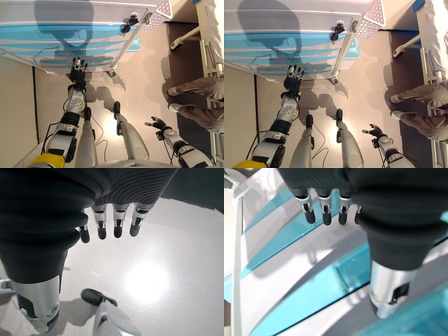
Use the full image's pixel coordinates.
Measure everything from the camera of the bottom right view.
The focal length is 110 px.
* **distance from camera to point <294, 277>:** 0.195 m
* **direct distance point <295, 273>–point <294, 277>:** 0.007 m
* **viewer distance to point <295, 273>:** 0.196 m
